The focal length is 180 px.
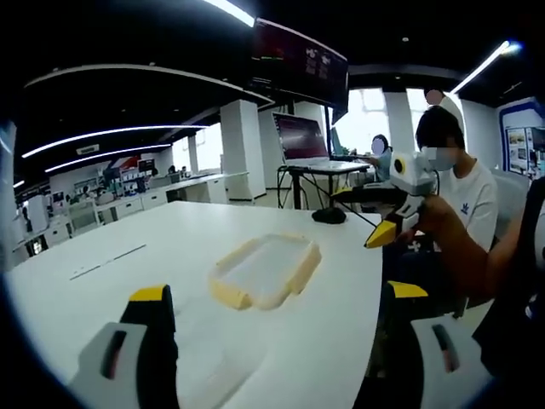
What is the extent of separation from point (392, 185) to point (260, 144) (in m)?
4.544

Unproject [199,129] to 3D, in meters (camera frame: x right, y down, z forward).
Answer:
(-2.560, -2.472, 5.216)

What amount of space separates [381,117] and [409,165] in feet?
14.467

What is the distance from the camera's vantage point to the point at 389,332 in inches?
2.06

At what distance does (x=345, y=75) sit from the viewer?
793 millimetres

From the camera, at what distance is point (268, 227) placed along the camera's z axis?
0.496 metres

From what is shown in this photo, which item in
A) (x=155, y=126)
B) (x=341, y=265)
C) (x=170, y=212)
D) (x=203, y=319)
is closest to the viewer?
(x=203, y=319)

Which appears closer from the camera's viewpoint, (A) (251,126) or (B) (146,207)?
(B) (146,207)

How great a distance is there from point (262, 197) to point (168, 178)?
2333 mm

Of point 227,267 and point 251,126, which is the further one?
point 251,126

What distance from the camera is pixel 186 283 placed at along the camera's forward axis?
0.855 feet

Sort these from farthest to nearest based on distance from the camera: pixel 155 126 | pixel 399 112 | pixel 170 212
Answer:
pixel 155 126
pixel 399 112
pixel 170 212

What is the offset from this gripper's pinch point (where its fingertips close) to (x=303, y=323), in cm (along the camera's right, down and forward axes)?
(3.4, 9.0, 5.1)

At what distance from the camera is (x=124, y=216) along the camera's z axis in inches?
64.04

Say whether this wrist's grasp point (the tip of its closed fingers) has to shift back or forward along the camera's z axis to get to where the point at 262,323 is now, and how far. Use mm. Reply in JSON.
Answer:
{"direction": "forward", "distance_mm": 56}

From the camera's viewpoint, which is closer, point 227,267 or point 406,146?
point 227,267

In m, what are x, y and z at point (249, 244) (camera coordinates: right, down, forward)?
(-0.057, 0.088, 0.374)

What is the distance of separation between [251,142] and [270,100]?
1329 millimetres

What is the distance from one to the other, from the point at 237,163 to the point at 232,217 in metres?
3.841

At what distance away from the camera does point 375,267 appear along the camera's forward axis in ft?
0.829

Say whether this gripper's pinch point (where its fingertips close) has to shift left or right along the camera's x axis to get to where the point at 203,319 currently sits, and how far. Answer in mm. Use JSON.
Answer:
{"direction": "left", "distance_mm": 93}

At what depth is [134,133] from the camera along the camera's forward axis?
3.908 m

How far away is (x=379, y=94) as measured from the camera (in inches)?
127.44

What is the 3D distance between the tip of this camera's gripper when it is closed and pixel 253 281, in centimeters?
16.0

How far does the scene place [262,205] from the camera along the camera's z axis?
368.2 centimetres

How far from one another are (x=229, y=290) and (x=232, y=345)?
0.097 meters

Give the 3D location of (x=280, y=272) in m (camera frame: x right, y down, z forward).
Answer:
(0.006, 0.113, 0.282)
